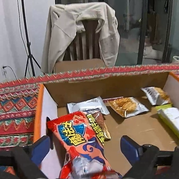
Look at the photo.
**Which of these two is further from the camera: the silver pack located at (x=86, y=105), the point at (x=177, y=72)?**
The point at (x=177, y=72).

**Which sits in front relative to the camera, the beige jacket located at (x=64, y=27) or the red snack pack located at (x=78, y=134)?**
The red snack pack.

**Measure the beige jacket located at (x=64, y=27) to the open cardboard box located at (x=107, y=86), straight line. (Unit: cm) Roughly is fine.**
82 centimetres.

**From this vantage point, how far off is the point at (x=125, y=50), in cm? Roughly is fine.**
231 centimetres.

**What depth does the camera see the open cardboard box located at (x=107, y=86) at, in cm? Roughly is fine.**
34 centimetres.

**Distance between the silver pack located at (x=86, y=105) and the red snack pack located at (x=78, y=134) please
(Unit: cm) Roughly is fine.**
10 centimetres.

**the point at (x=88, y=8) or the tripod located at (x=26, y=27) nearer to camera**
The point at (x=88, y=8).

